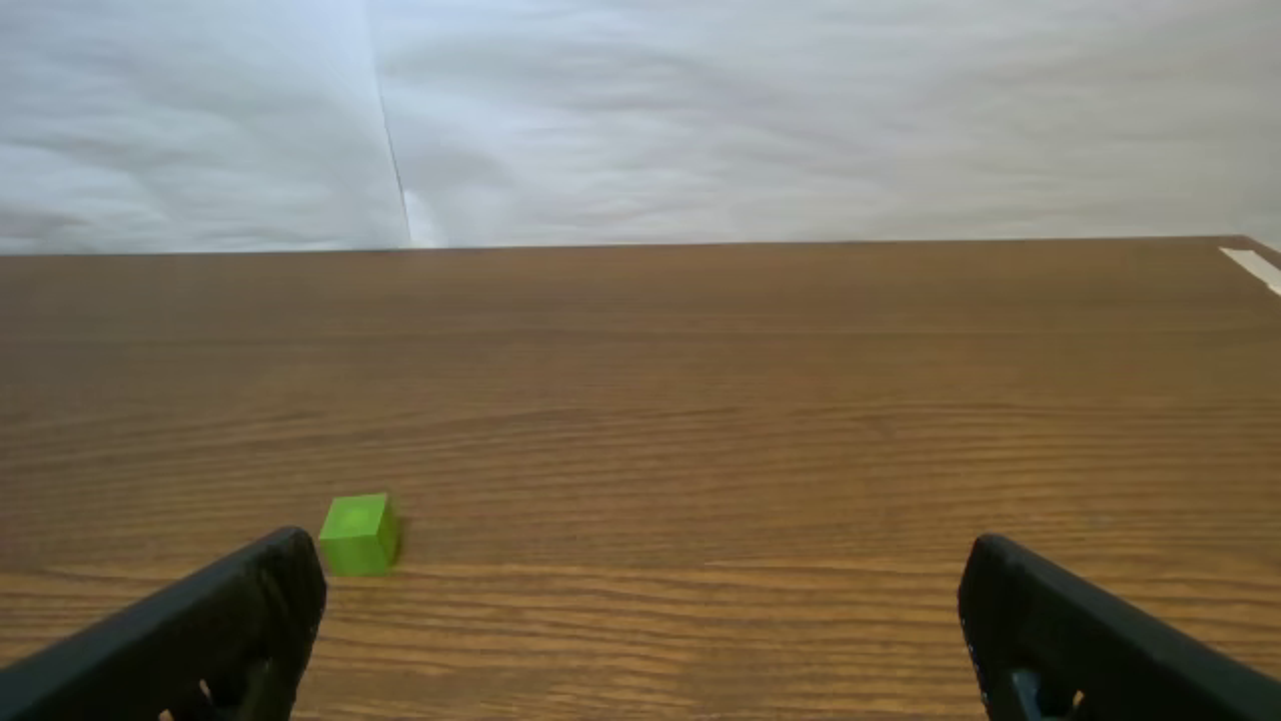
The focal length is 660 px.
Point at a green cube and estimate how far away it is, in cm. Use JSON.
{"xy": [363, 529], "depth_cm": 29.7}
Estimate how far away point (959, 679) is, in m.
0.26
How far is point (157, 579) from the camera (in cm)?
31.2
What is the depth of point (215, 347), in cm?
49.5
